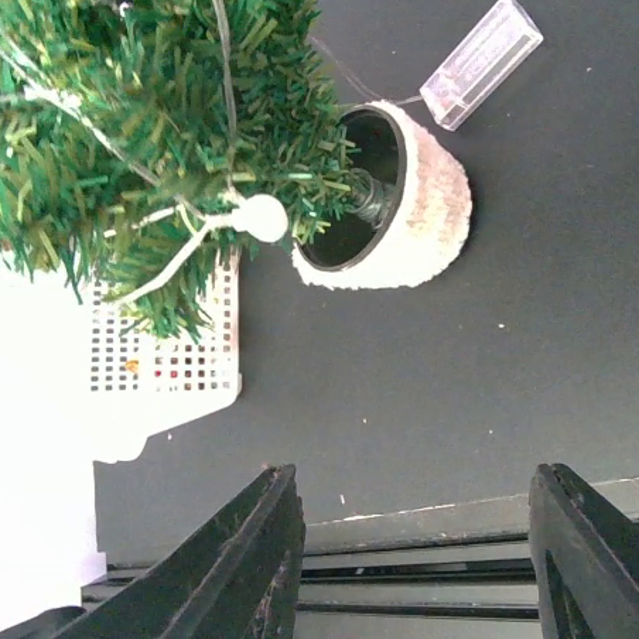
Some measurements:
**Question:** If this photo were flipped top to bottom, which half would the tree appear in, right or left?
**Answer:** Left.

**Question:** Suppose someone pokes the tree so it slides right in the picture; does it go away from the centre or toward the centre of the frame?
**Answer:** Toward the centre.

